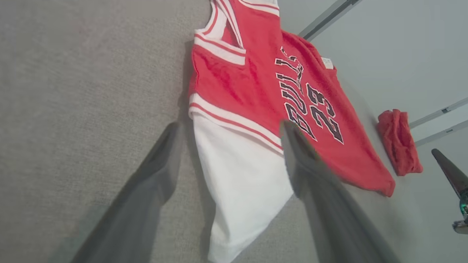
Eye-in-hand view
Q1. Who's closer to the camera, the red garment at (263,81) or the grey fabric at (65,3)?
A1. The grey fabric.

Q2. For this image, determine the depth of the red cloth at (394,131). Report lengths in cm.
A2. 53.4 cm.

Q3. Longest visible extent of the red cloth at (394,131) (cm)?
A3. 14.2 cm.

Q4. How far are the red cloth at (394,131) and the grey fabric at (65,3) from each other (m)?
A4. 0.614 m.

